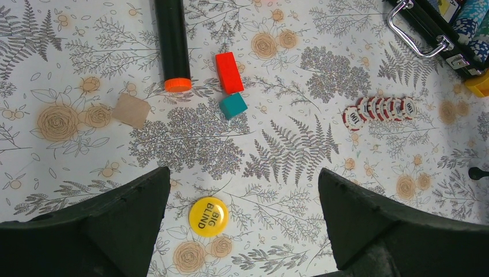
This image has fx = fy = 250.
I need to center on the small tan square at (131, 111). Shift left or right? left
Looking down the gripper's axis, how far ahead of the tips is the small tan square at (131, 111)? roughly 0.124 m
